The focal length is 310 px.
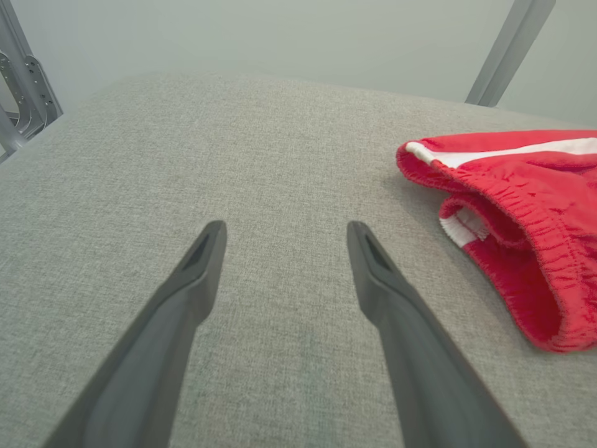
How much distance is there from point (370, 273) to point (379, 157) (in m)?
0.179

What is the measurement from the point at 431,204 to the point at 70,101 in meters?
0.859

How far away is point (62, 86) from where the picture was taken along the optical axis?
0.661 m

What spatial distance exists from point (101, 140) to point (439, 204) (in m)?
0.270

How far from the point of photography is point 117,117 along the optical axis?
0.872ft

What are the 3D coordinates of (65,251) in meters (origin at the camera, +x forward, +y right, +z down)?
(0.166, -0.137, 0.016)

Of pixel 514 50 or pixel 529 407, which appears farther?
pixel 514 50

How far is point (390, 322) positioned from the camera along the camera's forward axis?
76 mm

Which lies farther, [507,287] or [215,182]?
[215,182]

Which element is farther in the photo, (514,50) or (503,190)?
(514,50)

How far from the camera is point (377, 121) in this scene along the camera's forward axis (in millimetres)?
283

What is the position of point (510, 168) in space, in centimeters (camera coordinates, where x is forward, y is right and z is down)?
(17.6, 12.2, -3.2)

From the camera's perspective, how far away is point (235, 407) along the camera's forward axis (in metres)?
0.128

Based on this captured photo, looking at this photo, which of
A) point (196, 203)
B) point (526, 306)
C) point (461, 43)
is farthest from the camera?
point (461, 43)

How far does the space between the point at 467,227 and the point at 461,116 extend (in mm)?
180

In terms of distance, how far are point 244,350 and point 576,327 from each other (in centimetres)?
14.6

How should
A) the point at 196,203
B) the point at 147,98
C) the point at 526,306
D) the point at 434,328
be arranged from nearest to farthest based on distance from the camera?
the point at 434,328
the point at 526,306
the point at 196,203
the point at 147,98

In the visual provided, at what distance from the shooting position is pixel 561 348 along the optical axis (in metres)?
0.141

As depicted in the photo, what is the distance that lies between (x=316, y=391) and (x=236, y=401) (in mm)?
35

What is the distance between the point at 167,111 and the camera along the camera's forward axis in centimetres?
27.2

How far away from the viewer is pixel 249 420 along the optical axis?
126mm

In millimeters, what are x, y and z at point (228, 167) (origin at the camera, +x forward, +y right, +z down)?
(222, -52, -43)

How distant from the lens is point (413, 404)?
0.064 meters
